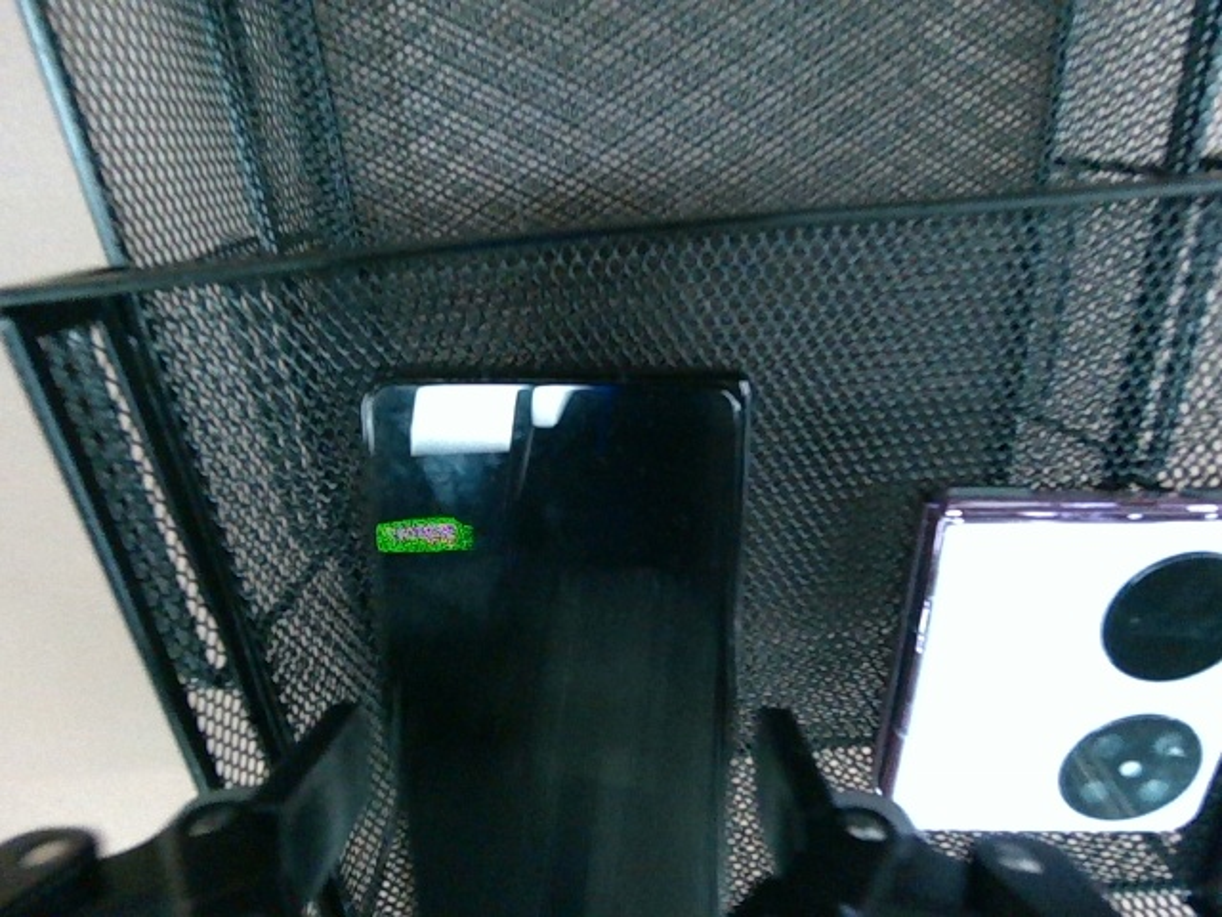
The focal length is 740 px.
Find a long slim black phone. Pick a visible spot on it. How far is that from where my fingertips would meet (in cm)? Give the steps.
Where the fingertips would meet: at (567, 730), depth: about 16.4 cm
Long slim black phone: at (552, 575), depth: about 14.6 cm
Forward = object depth - fingertip depth = 14.6 - 16.4 = -1.8 cm
Right of the fingertips: about -0.2 cm
Down from the fingertips: about -3.7 cm
Total distance = sqrt(forward^2 + right^2 + down^2) = sqrt((-1.8)^2 + (-0.2)^2 + (-3.7)^2) = 4.1 cm
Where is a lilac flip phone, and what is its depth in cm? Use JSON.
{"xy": [1072, 669], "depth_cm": 15.6}
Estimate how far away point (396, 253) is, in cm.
11.4
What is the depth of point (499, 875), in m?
0.18
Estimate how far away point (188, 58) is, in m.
0.16
